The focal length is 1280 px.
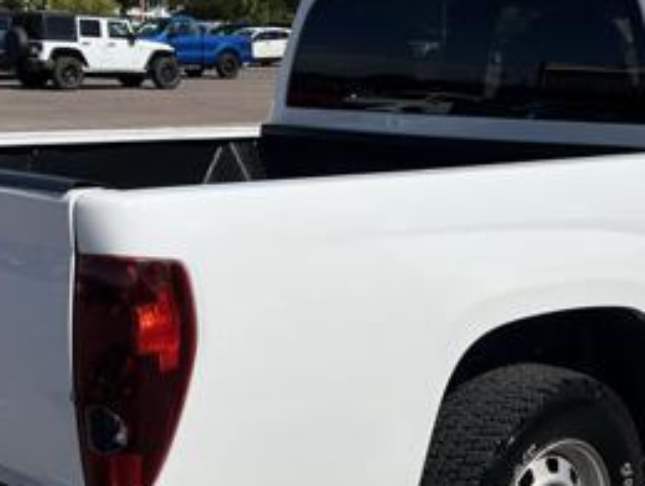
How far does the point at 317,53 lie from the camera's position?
5.14 m

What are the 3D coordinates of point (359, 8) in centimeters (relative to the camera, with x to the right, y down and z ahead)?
(15, -88, 496)

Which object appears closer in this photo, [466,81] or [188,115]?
[466,81]

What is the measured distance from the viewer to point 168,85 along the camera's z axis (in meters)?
34.1

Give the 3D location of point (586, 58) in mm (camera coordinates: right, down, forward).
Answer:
(853, -591, 4159)

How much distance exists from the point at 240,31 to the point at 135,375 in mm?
41729

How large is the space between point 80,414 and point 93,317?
21 cm

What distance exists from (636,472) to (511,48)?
1600 millimetres

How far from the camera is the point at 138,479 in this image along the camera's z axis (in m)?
2.52

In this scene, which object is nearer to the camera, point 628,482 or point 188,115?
point 628,482

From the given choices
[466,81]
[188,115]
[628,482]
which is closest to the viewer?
[628,482]

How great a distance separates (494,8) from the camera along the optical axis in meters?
4.45

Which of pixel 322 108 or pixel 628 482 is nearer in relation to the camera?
pixel 628 482

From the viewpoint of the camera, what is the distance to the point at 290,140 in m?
5.11

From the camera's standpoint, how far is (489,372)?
3245 mm

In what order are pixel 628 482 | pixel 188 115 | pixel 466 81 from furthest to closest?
pixel 188 115 → pixel 466 81 → pixel 628 482

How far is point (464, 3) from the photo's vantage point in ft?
14.9

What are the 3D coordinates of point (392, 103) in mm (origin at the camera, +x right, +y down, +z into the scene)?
(260, -508, 4775)

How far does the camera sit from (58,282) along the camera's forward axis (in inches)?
100

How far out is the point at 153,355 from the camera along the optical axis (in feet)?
8.10

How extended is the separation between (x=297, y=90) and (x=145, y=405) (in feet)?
9.44

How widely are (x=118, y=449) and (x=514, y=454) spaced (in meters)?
1.05

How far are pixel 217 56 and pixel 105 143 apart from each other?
36.6 metres
